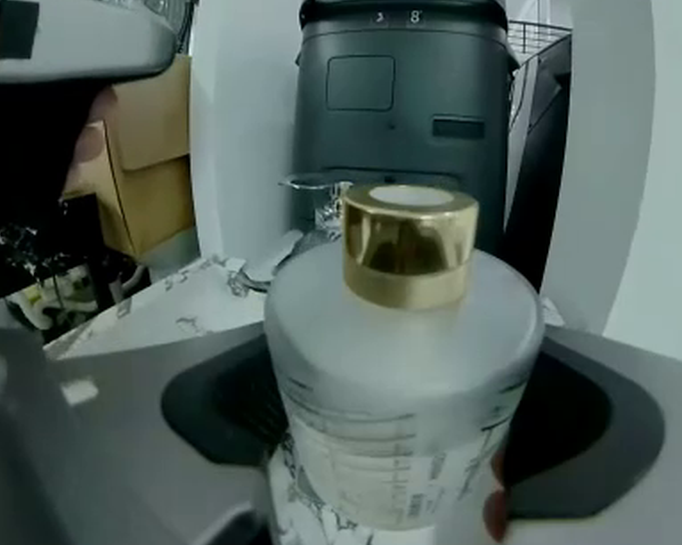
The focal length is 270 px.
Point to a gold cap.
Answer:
(410, 244)

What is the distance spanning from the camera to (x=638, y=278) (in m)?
0.207

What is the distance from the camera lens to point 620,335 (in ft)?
0.807

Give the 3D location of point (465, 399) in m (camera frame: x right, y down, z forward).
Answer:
(0.023, 0.027, 0.051)

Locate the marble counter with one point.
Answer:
(148, 309)

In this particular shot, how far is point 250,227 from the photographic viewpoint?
770 millimetres

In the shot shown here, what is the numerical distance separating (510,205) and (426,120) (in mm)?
550

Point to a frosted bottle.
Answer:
(401, 405)

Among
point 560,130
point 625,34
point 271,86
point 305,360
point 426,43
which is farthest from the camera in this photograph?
point 271,86

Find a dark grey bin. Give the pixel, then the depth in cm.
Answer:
[401, 100], 46.5 cm

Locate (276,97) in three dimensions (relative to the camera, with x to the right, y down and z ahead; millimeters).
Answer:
(-219, -509, 714)

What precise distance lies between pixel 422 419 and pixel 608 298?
0.362m

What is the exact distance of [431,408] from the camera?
5.1 cm

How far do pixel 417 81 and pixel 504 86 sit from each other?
21.0cm

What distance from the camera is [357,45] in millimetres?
443

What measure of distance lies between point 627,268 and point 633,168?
11.9 cm

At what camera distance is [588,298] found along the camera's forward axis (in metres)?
0.291

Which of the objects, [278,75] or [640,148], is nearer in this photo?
[640,148]

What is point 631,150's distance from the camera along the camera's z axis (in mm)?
173

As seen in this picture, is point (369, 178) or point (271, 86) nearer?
point (369, 178)

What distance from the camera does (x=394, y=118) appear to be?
48.6 centimetres
